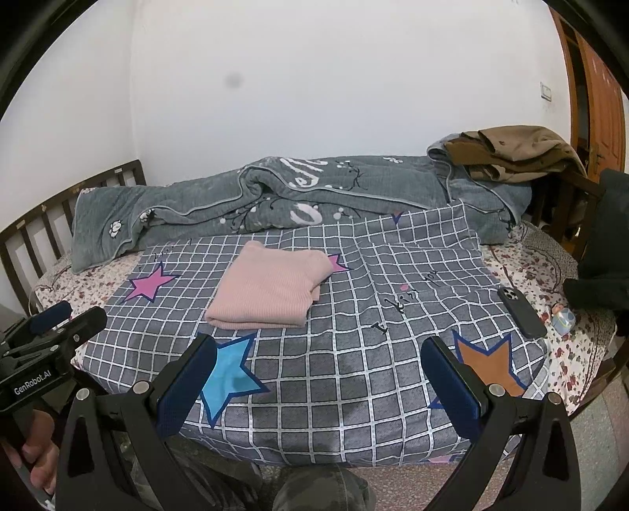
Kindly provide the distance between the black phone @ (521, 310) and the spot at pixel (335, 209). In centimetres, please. around 56 centimetres
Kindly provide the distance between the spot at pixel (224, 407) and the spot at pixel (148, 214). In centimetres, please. around 69 centimetres
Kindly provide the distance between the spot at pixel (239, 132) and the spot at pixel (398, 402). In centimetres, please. around 116 centimetres
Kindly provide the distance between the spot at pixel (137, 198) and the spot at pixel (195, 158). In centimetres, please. around 39 centimetres
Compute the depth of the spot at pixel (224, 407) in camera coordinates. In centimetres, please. around 30 centimetres
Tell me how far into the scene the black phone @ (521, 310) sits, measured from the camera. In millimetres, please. around 357 millimetres
